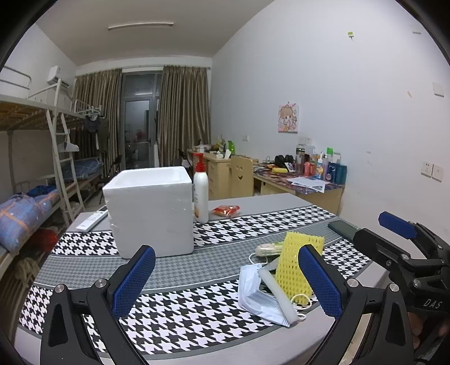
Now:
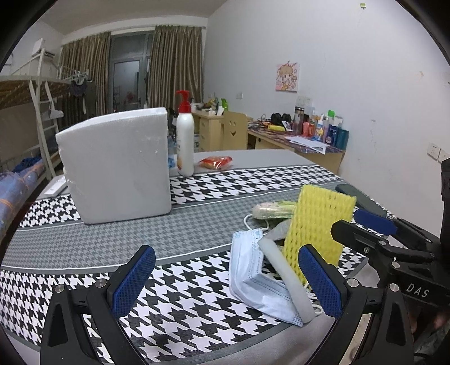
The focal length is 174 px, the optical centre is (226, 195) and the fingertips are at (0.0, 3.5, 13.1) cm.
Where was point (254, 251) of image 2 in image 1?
[255, 278]
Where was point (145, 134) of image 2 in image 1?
[177, 196]
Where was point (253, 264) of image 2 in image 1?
[254, 286]
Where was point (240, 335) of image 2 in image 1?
[246, 332]
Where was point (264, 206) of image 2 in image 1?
[264, 247]
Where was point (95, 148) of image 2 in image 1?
[138, 203]
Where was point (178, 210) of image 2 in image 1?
[198, 250]
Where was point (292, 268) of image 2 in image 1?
[281, 288]
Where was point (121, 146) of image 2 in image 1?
[159, 203]
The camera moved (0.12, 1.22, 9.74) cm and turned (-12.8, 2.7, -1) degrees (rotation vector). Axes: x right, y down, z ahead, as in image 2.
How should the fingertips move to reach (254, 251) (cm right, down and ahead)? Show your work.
In image 1: (255, 278)
Lens distortion: too large to triangulate
Depth ≈ 18.6 cm
Right of the camera ≈ 3.2 cm
Down from the camera ≈ 6.4 cm
Offset = (right, down, depth) − fingertips = (3.2, 6.4, 18.6) − (0.0, 3.5, 13.1) = (3.2, 2.9, 5.5) cm
Between the fingers? no
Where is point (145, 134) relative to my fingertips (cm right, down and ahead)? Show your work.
In image 1: (177, 196)
Lens distortion: too large to triangulate
Depth ≈ 19.6 cm
Right of the camera ≈ -10.3 cm
Down from the camera ≈ -7.9 cm
Offset = (right, down, depth) − fingertips = (-10.3, -7.9, 19.6) − (0.0, 3.5, 13.1) = (-10.3, -11.4, 6.5) cm
Between the fingers? no
